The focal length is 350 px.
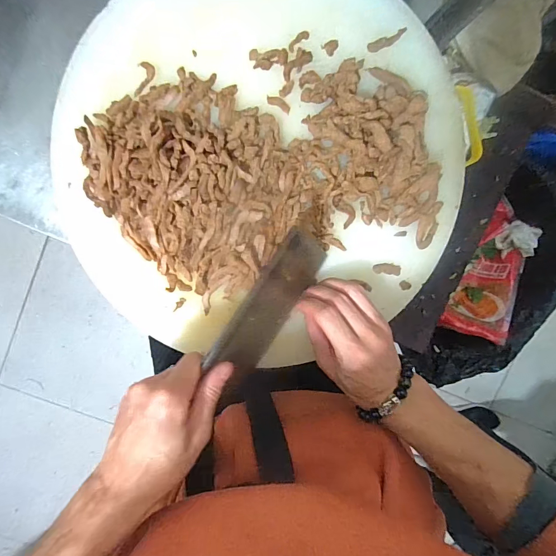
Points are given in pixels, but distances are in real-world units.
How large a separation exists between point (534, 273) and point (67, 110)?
906 millimetres

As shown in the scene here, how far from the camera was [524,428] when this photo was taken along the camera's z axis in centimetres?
149.0

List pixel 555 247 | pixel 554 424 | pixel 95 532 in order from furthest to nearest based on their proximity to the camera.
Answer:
pixel 554 424 > pixel 555 247 > pixel 95 532

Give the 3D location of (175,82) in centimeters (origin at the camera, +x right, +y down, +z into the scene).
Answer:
(-10.1, -19.2, 34.1)

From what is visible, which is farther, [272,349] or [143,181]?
[272,349]

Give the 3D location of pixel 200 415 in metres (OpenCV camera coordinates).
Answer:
(-0.064, 0.113, 0.288)

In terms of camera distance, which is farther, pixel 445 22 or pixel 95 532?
pixel 445 22

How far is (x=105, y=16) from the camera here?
0.330 meters

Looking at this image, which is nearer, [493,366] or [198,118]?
[198,118]

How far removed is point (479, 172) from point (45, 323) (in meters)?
1.415

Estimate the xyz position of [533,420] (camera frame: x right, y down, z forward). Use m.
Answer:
(1.050, 0.588, 1.492)

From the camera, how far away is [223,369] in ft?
1.014

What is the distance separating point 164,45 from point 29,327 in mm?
1296

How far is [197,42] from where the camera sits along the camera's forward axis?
33.9 cm

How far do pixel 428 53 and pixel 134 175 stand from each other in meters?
0.318

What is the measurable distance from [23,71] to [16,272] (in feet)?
3.309

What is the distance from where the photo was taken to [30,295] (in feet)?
4.086

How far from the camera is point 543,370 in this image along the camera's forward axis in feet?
4.865

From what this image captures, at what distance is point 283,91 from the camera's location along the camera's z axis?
35.1cm

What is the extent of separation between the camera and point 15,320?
4.127 ft

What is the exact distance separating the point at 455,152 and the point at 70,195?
399mm

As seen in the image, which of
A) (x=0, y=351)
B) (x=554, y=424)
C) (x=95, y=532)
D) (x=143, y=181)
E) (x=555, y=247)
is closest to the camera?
(x=95, y=532)

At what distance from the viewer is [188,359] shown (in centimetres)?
29.6
